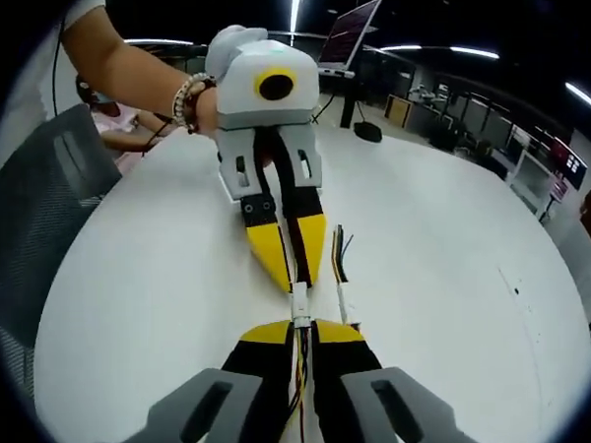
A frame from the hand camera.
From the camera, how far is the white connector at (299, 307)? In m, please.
~0.126 m
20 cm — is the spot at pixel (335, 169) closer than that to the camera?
No
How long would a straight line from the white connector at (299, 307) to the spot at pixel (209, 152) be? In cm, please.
~30.8 cm
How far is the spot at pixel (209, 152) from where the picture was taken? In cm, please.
~32.6 cm
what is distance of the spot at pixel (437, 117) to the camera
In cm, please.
~344.8 cm
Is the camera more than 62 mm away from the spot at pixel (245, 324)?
Yes
